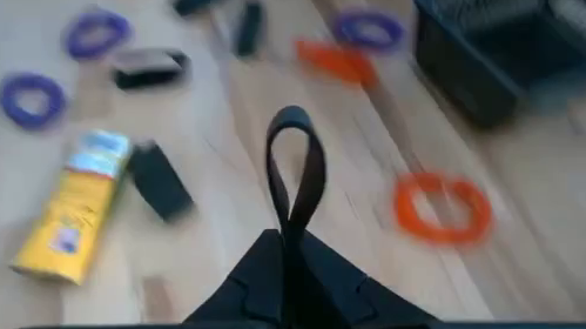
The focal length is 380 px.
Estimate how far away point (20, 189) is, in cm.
24.6
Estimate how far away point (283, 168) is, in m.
0.25
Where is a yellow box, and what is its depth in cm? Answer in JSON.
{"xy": [72, 221], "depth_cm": 21.3}
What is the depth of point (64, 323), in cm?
20.2
